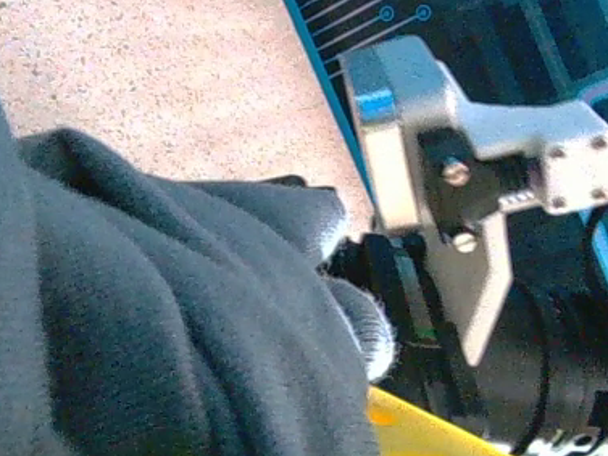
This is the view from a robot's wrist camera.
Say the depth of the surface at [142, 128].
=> 434mm
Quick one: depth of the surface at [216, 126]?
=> 512mm
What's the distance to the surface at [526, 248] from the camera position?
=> 723mm
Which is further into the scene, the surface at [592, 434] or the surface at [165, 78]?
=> the surface at [165, 78]
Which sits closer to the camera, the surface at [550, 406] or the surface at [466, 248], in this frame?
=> the surface at [466, 248]
